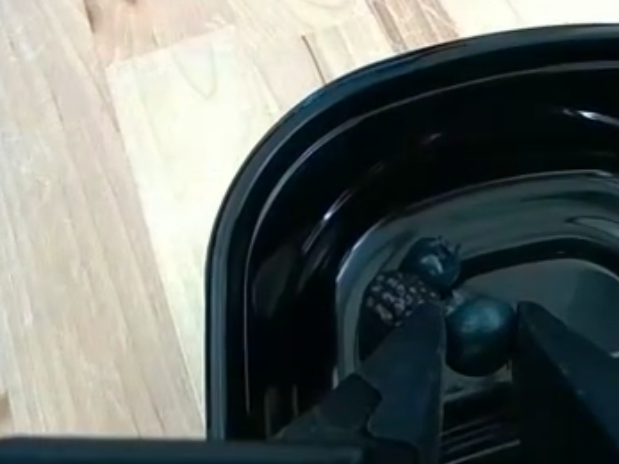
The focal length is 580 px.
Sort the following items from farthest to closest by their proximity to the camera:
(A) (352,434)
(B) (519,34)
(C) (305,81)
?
(C) (305,81) > (B) (519,34) > (A) (352,434)

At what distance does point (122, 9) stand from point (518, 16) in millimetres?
140

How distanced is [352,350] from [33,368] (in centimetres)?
9.2

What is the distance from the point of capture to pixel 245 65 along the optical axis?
0.201 m

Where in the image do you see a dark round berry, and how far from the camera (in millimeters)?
(480,332), 94 millimeters

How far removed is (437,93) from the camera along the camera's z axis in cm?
13.6

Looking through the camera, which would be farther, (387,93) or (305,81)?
(305,81)

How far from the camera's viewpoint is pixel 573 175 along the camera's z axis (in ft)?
0.488

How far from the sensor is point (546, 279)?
5.78 inches

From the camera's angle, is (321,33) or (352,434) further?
(321,33)

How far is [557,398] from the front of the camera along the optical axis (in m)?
0.067

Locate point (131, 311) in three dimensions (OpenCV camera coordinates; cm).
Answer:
(-5.0, 2.3, 17.6)

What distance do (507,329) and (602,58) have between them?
0.256ft

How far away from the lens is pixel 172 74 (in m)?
0.204

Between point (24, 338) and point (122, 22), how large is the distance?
11.1 centimetres

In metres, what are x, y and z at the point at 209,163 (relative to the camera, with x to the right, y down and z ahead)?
(-0.030, -0.021, 0.189)

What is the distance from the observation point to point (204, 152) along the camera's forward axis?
0.190 meters

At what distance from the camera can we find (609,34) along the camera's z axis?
0.124 metres
